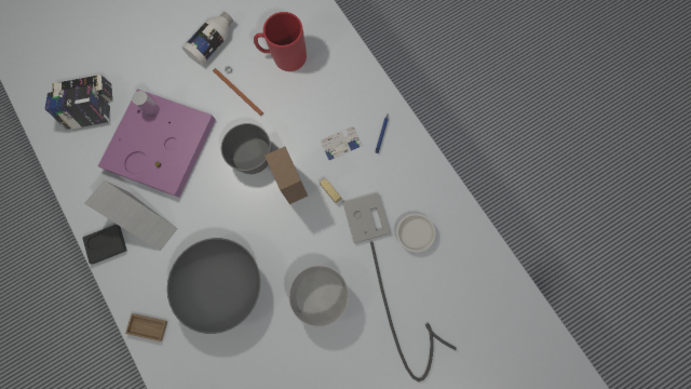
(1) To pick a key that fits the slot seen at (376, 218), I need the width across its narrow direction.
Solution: 0.017 m
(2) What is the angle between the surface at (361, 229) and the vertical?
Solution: 89°
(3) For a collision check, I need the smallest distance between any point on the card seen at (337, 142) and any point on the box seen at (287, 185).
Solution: 0.077 m
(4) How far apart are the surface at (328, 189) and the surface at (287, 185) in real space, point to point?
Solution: 0.137 m
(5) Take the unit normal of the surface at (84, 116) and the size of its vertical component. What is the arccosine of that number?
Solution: 76°
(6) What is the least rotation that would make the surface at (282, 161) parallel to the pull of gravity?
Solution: 90°
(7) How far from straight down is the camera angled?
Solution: 13°
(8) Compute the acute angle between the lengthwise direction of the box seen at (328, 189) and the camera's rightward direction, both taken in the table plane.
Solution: 52°
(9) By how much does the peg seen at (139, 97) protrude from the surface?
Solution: 0.065 m
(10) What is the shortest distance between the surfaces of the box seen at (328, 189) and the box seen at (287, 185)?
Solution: 0.035 m
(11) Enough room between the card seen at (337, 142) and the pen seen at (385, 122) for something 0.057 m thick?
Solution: No
